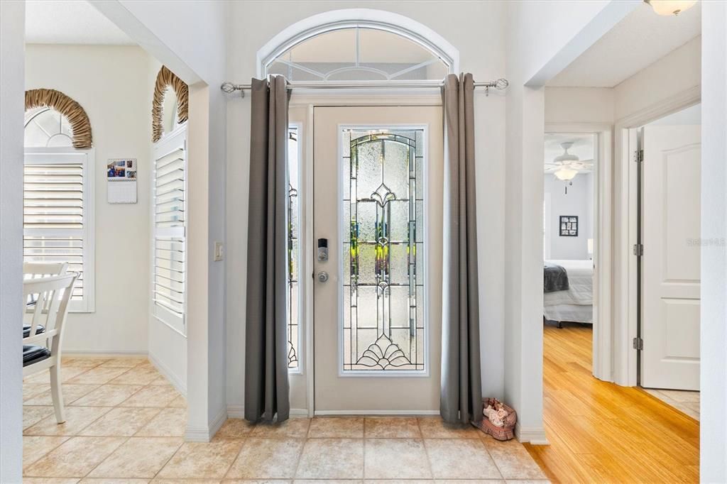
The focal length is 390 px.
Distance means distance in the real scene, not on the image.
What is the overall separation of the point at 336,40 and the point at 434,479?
2.71 m

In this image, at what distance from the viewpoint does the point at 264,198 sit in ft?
7.85

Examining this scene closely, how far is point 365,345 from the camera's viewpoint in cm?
258

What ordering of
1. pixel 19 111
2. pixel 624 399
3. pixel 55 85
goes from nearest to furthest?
pixel 19 111, pixel 624 399, pixel 55 85

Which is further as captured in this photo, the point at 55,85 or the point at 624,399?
the point at 55,85

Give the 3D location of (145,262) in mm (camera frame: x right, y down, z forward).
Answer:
(-2079, 199, 3699)

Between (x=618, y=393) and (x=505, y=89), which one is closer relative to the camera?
(x=505, y=89)

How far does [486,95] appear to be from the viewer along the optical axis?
248 cm

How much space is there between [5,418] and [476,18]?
295 cm

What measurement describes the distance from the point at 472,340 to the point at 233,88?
2.15 m

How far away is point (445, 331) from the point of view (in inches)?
94.0

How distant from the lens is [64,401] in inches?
110

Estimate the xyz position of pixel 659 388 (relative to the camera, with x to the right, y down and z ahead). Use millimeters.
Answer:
(2334, 1157, 3066)

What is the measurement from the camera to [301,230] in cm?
256

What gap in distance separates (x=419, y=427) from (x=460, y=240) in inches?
46.8

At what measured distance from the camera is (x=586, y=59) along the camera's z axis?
2871 mm

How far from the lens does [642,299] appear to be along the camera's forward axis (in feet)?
10.2

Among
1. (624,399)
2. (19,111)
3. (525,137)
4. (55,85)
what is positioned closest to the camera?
(19,111)

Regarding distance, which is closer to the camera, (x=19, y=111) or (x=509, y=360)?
(x=19, y=111)

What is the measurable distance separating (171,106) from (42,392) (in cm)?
242

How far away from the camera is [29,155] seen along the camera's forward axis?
3688 mm

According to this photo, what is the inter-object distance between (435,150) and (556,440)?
74.9 inches

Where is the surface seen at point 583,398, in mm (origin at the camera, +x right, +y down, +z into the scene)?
(1632, 1163, 2885)
